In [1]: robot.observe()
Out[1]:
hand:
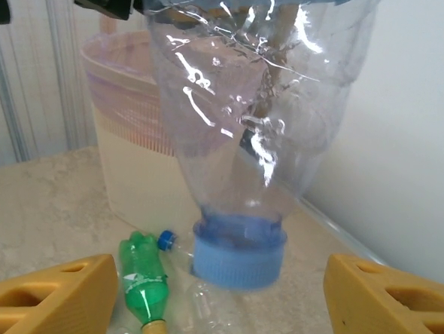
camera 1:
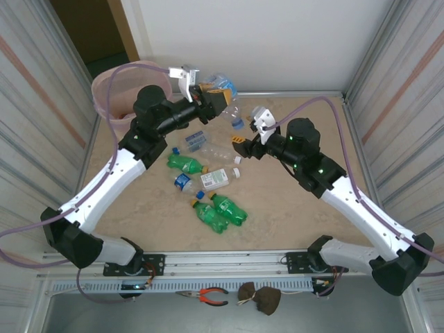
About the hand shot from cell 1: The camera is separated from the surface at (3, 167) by 0.619 meters.
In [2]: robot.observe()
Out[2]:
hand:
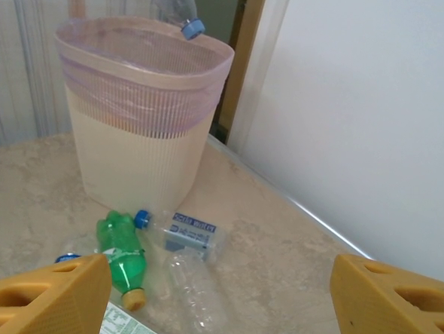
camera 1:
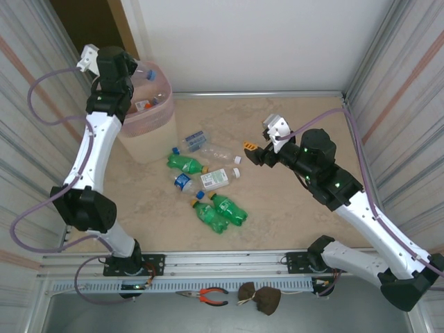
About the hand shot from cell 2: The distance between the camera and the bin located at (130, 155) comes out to 0.467 meters.
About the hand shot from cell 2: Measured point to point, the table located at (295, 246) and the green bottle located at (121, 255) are 0.339 meters apart.
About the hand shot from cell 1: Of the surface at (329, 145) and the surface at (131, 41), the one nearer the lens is the surface at (131, 41).
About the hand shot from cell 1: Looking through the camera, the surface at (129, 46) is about 0.509 meters away.
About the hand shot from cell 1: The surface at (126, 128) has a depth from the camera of 0.414 meters.
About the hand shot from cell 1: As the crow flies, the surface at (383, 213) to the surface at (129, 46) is 0.604 meters.
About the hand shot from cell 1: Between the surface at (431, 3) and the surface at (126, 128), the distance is 0.521 meters.
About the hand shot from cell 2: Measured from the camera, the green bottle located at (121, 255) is 0.431 meters away.
